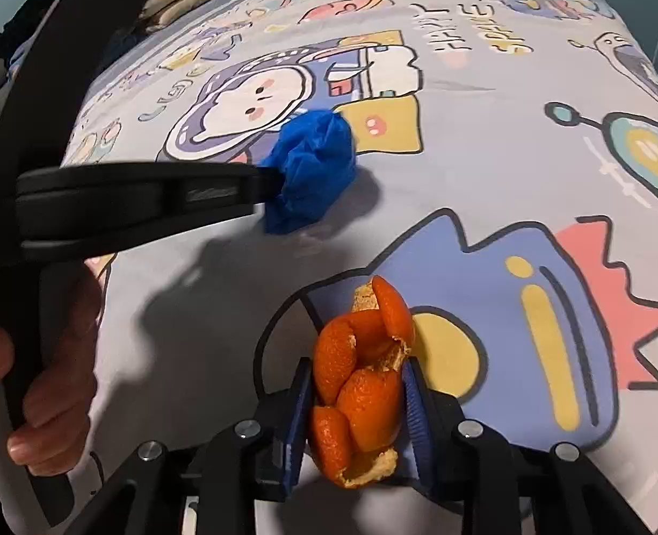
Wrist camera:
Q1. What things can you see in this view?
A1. Orange peel, crumpled blue item, cartoon-print sheet, grippers, a hand

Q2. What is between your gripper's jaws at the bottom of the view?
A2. A clump of orange peel

Q3. Does the gap between the lens and the bed near 494,190 exceed 370 millimetres? Reply YES or NO.
A3. NO

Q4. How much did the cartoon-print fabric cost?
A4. I can't tell its price from a photo.

Q5. how far apart the bed near 494,190 and the spot at pixel 627,208
Answer in a sentence.
A5. Between the bed near 494,190 and the spot at pixel 627,208, the distance is 88 millimetres.

Q6. Say the depth of the spot at pixel 591,130. Answer in a sentence.
A6. The camera depth at the spot at pixel 591,130 is 167 millimetres.

Q7. Who's farther from the camera here, the spot at pixel 346,513 or the spot at pixel 333,13? Answer in a sentence.
A7. For the spot at pixel 346,513 versus the spot at pixel 333,13, the deeper object is the spot at pixel 333,13.

